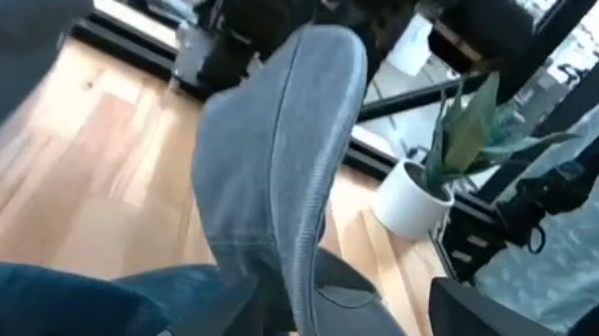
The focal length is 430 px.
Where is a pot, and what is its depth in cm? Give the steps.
Location: (409, 211)
Endpoints: (385, 180), (434, 225)
Span in the image = √((434 − 385)² + (225 − 180)²) = 67 px
Actual span ≈ 9.4 cm
Depth = focal length × actual span ÷ span in the image = 430 × 9.4 ÷ 67 = 60.3 cm
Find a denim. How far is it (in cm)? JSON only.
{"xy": [25, 322], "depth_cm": 21.0}
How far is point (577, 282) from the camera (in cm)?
214.0
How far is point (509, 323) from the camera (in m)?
0.079
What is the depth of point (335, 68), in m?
0.126
